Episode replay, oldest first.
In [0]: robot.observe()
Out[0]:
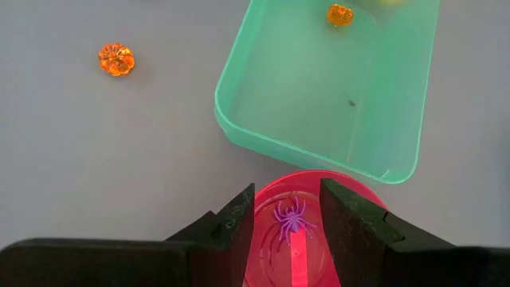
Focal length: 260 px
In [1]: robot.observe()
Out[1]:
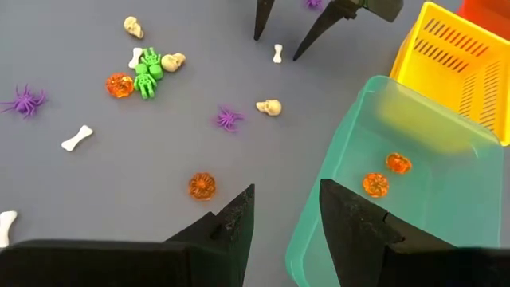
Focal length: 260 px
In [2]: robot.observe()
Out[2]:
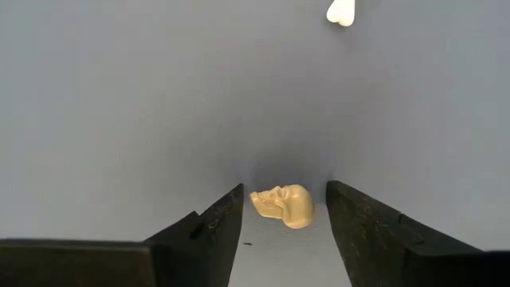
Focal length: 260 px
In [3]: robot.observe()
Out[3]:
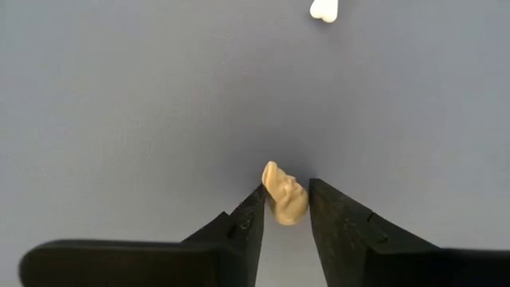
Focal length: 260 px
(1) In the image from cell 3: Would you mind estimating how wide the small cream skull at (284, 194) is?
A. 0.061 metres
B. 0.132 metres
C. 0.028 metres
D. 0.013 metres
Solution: D
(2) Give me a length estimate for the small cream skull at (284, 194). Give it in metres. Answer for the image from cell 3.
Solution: 0.026 metres
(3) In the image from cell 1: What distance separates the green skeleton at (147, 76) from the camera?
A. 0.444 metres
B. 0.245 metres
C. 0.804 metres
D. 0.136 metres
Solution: B
